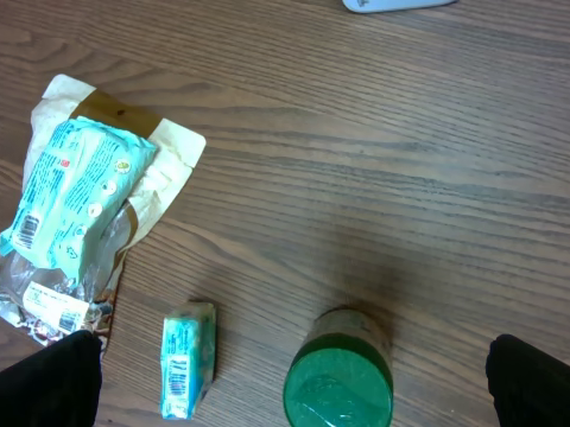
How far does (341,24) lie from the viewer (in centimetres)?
29.8

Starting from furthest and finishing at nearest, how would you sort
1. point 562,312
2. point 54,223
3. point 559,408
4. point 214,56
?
point 214,56 → point 54,223 → point 562,312 → point 559,408

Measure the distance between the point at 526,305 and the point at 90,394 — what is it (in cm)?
28.7

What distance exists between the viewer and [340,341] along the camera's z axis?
0.754 ft

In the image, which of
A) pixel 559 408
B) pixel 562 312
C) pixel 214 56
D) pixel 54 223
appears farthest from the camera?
pixel 214 56

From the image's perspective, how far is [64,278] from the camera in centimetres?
31.9

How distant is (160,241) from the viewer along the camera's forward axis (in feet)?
1.12

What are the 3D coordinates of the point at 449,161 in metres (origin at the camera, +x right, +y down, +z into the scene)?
(0.124, -0.039, 0.282)

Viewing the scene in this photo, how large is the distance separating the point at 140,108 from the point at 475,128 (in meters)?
0.28

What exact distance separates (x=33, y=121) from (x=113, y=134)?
92mm

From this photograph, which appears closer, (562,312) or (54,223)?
(562,312)

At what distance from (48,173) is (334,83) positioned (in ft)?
0.75

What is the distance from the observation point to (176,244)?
0.34 meters

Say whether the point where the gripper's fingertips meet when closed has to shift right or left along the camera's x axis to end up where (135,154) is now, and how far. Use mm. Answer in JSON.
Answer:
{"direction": "left", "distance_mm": 119}

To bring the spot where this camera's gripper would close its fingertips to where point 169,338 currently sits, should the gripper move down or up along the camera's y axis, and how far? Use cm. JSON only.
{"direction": "down", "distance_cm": 5.6}

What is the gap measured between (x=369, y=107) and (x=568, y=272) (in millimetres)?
188

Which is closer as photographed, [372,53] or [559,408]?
[559,408]

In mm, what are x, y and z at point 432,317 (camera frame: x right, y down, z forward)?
(113, 79, 288)

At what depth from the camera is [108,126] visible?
0.31 metres

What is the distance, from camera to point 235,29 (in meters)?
0.32

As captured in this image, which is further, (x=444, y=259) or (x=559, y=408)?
(x=444, y=259)

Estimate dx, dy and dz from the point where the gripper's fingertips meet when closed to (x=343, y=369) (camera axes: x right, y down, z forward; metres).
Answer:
(0.029, 0.056, 0.125)

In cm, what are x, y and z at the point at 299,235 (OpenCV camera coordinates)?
(1.2, 1.8, 31.1)

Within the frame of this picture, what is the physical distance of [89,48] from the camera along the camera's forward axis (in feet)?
1.16

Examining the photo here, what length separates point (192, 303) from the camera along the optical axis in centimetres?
32.5

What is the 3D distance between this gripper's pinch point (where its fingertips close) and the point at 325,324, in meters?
0.18
